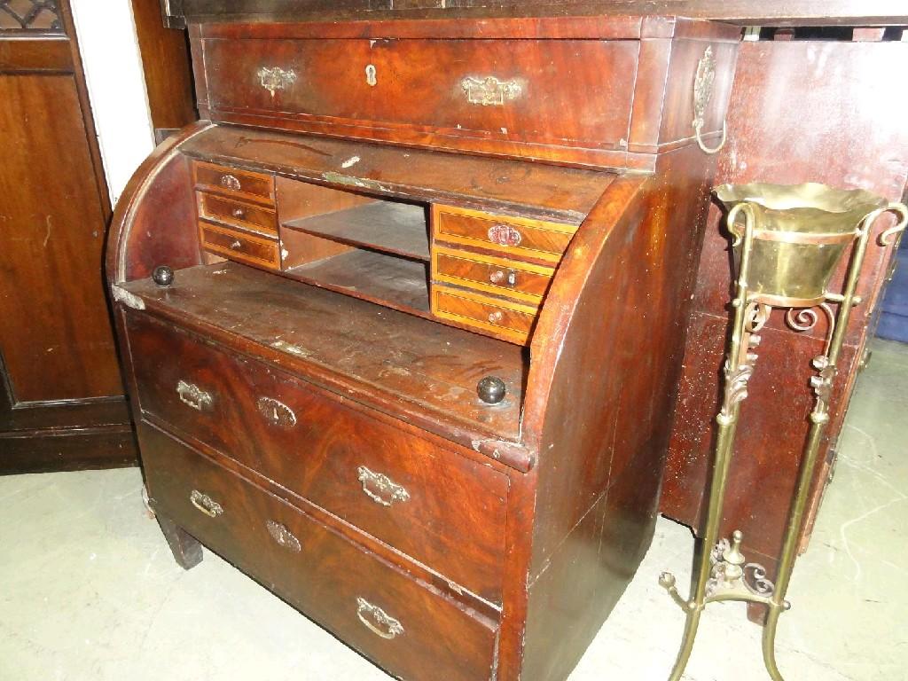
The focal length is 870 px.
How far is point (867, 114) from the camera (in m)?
1.68
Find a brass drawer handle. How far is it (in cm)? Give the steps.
Position in the image: (490, 90)
Opposite edges: (460, 86), (522, 92)
Size in the image = sqrt((522 - 460)^2 + (92 - 86)^2) = 62 px
True size: about 11.1 cm
Distance = focal length * true size / size in the image = 870 * 11.1 / 62 = 155.8 cm
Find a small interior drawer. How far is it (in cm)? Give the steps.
Position in the image: (501, 233)
Opposite edges: (432, 221), (567, 244)
Size in the image = sqrt((567 - 432)^2 + (244 - 221)^2) = 137 px
True size: about 24.0 cm
Distance = focal length * true size / size in the image = 870 * 24.0 / 137 = 152.4 cm
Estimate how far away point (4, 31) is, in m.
2.27
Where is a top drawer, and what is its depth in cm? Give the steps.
Position in the image: (436, 85)
Opposite edges: (207, 74), (632, 97)
Size in the image = sqrt((632 - 207)^2 + (97 - 74)^2) = 426 px
True size: about 78.5 cm
Distance = focal length * true size / size in the image = 870 * 78.5 / 426 = 160.3 cm
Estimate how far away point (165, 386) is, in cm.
204.7
